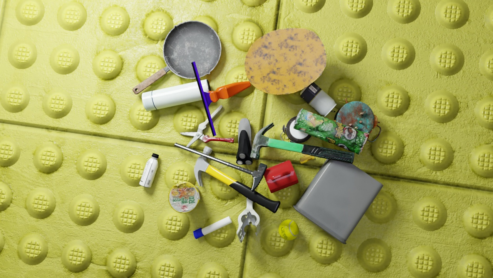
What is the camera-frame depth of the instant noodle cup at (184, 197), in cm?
116.0
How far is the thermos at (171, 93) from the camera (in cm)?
120.5
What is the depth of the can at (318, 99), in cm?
117.4
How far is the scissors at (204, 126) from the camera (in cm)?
120.8
